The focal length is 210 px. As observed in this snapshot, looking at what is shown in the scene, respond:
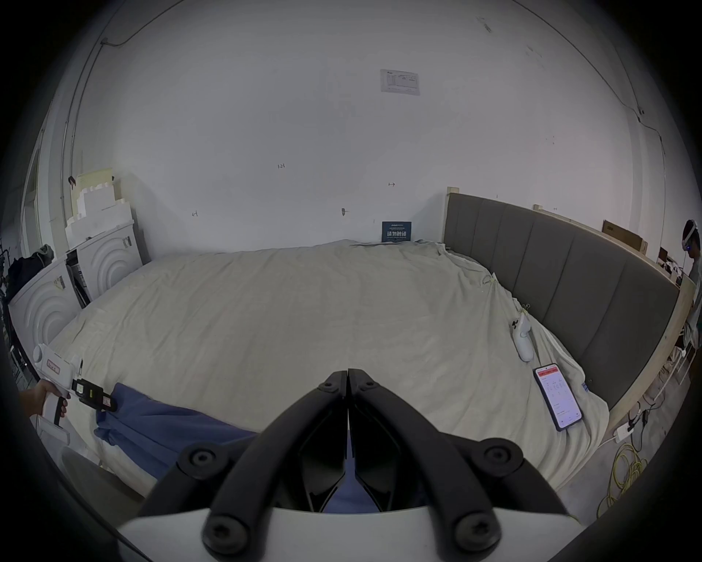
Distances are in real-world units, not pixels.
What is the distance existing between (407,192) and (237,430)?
1.230 m

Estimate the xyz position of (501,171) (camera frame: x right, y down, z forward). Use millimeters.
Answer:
(979, -720, 1003)

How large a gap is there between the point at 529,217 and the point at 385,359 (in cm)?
58.1

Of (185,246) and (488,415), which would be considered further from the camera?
(185,246)

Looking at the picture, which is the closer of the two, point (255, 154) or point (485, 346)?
point (485, 346)

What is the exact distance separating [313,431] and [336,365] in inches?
14.18

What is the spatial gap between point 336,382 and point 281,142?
121.5 cm

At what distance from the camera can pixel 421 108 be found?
2.802 feet

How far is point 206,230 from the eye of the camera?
111.0cm

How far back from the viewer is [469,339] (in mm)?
430

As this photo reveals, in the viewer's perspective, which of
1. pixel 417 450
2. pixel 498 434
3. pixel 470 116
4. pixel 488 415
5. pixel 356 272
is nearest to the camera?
pixel 417 450

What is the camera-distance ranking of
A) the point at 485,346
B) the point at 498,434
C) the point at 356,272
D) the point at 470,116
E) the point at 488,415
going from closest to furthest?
the point at 498,434 → the point at 488,415 → the point at 485,346 → the point at 356,272 → the point at 470,116

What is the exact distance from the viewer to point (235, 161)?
94.3cm

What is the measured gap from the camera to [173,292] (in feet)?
2.119

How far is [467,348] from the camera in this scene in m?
0.407

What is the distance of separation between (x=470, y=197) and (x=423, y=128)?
508 millimetres

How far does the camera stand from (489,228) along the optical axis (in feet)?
2.185

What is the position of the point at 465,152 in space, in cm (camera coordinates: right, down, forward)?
(68.4, -77.2, 96.6)

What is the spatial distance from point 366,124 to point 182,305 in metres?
1.187

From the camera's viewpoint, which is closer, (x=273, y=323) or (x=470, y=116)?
(x=273, y=323)

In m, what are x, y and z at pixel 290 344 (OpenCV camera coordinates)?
(-0.141, 0.145, 0.449)

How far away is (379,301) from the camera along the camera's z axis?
1.944ft

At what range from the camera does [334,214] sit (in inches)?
44.38
